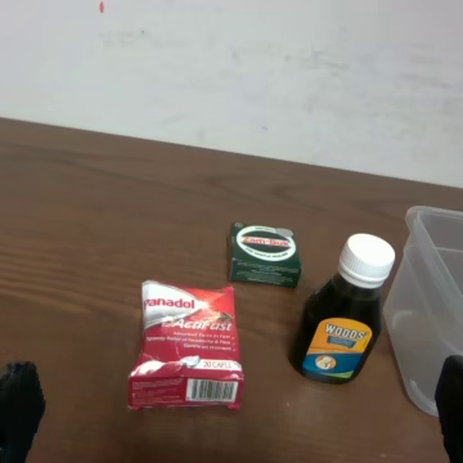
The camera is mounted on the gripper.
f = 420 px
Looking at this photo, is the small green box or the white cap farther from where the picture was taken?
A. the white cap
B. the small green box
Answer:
B
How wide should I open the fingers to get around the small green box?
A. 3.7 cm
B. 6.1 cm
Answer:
B
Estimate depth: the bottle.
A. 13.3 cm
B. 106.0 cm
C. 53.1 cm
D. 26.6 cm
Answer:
D
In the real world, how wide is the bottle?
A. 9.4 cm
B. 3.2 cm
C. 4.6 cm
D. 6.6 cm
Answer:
C
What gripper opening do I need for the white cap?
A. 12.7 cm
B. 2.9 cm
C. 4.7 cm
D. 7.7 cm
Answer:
B
